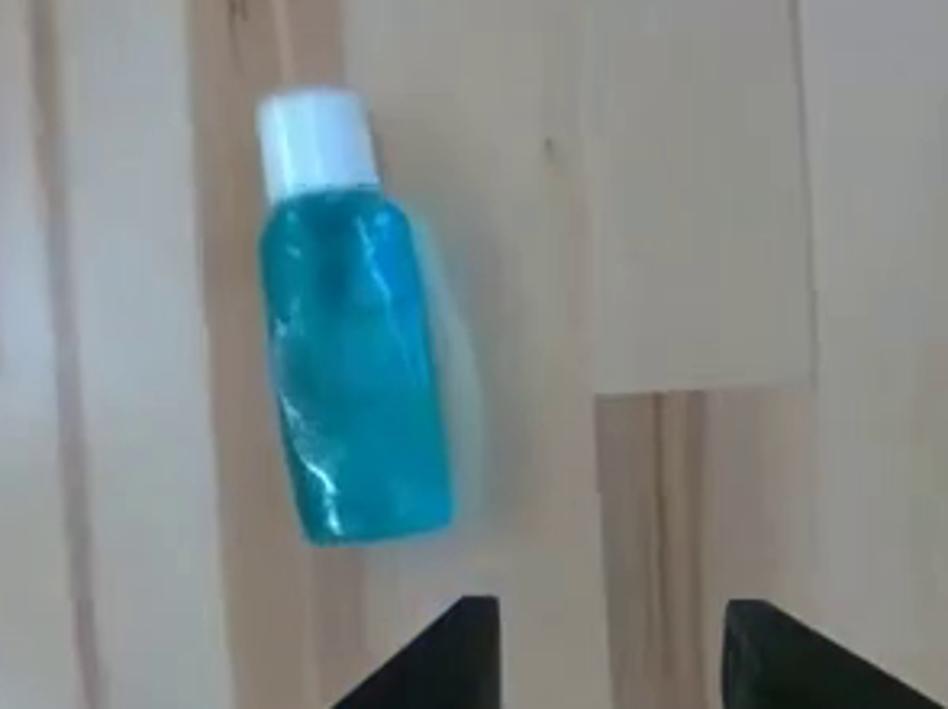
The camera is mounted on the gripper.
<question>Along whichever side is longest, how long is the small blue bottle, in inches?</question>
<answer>3.5 inches</answer>
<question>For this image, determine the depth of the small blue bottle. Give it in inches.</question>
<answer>8.2 inches</answer>
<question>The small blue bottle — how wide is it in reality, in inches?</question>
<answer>1.3 inches</answer>
